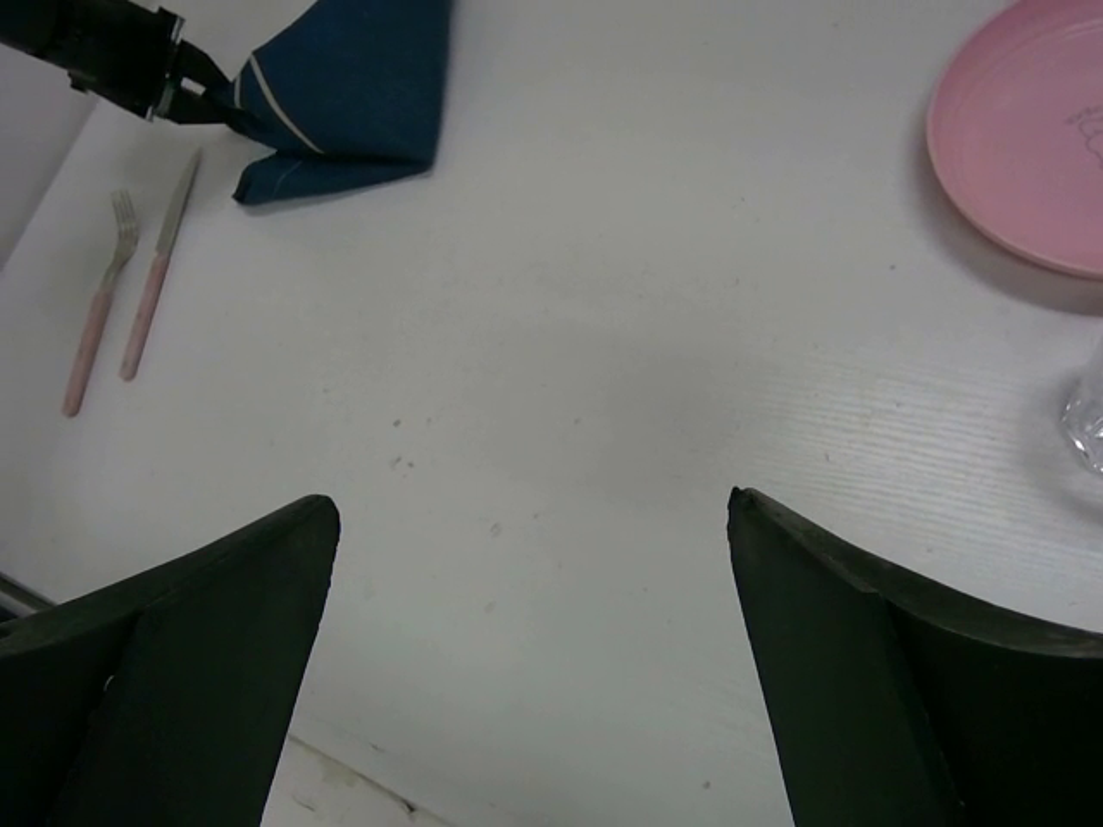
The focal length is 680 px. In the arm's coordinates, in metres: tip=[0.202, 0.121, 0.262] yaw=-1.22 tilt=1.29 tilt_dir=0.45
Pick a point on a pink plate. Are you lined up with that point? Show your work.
Pink plate: at (1017, 107)
Spot straight below the gripper: (696, 620)
Gap right in the image ≈ 0.212 m
Gap up in the image ≈ 0.275 m
Image right, in the arm's axes = (cos(yaw), sin(yaw)) = (cos(-1.22), sin(-1.22)) = (0.344, -0.939)
Image up, in the arm's axes = (-sin(yaw), cos(yaw)) = (0.939, 0.344)
Move = gap right × image right + gap up × image up = 0.212 × (0.344, -0.939) + 0.275 × (0.939, 0.344) = (0.331, -0.104) m
Goal = tip + move = (0.202, 0.121) + (0.331, -0.104) = (0.533, 0.017) m
Length of the move = √(0.331² + (-0.104)²) = 0.347 m
Lined up (within 0.02 m)? 0.347 ≥ 0.02, so no
